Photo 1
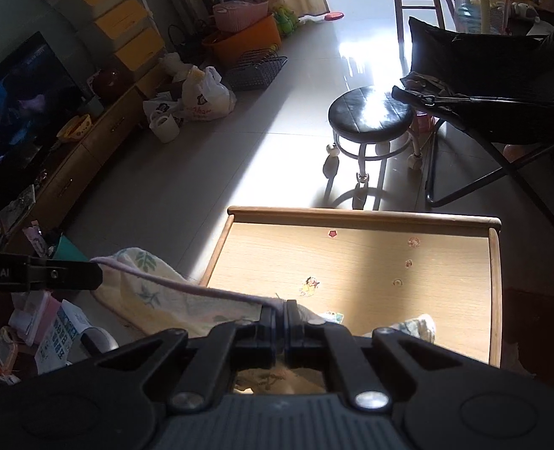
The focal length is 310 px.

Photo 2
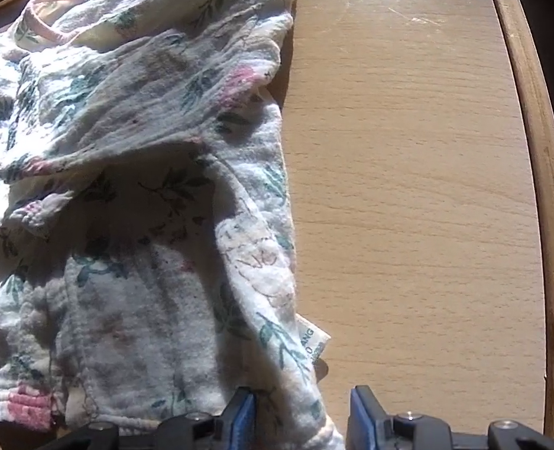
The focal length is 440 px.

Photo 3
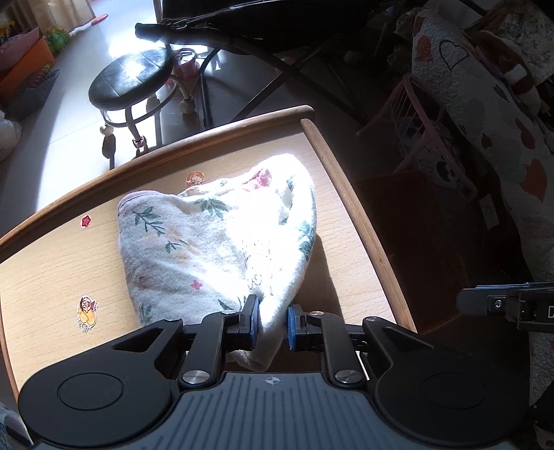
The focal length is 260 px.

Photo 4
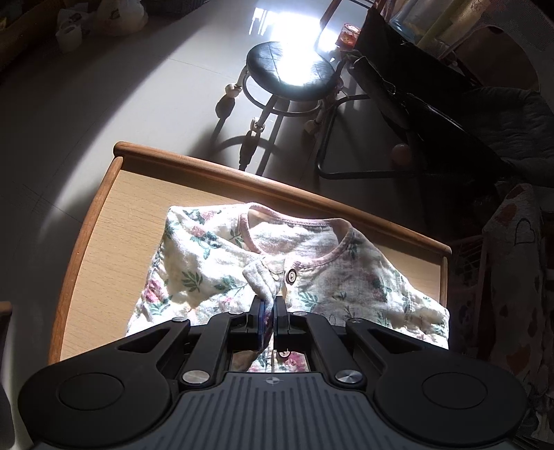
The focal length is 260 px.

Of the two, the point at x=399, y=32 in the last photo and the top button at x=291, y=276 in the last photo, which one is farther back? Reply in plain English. The point at x=399, y=32 in the last photo is deeper.
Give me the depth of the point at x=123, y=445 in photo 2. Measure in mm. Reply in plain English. The point at x=123, y=445 in photo 2 sits about 81 millimetres away.
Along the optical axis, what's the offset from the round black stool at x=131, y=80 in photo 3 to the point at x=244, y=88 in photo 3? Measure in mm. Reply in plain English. Around 323 millimetres deeper.
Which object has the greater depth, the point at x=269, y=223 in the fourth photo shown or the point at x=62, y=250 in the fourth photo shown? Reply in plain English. The point at x=62, y=250 in the fourth photo shown is further away.
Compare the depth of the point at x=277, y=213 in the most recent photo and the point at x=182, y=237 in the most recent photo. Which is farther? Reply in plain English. That's the point at x=277, y=213 in the most recent photo.
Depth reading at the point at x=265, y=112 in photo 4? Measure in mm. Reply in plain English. Estimated at 781 millimetres.
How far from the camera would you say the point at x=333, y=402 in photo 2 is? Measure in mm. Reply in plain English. 166 millimetres or so.
